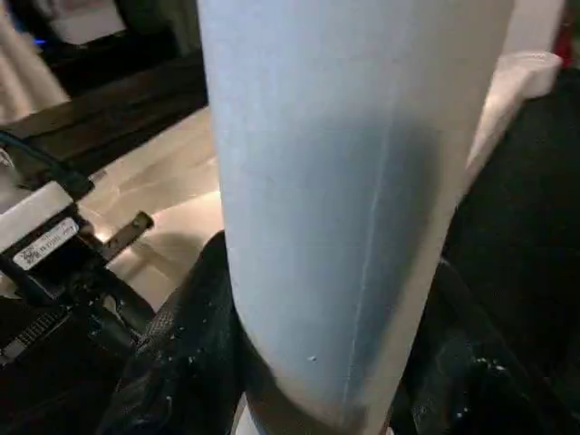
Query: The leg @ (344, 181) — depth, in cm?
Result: Around 4.7 cm.
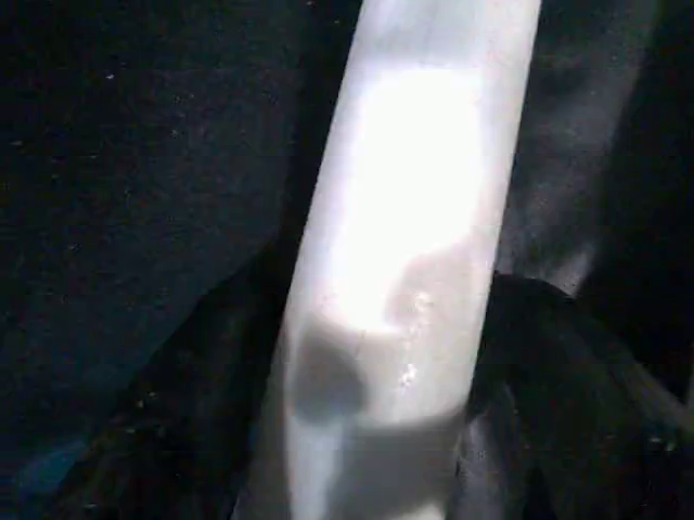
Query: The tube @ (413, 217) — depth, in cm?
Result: Around 7.9 cm.
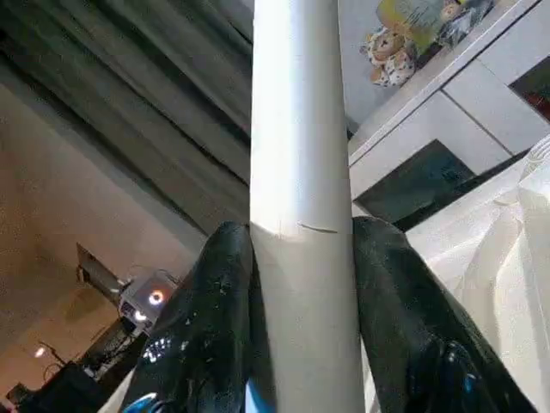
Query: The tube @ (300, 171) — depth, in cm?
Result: Around 10.4 cm.
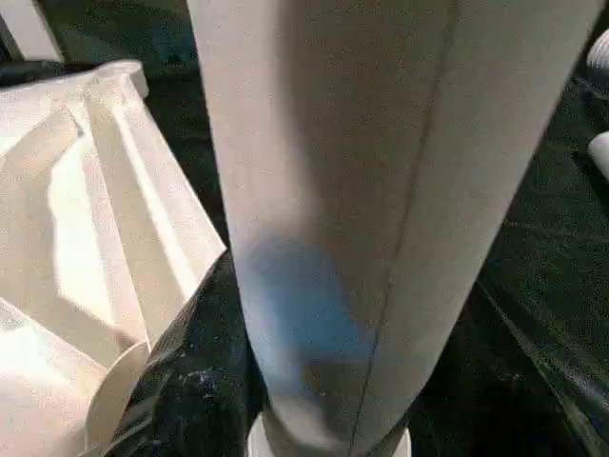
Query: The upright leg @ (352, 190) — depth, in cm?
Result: Around 4.4 cm.
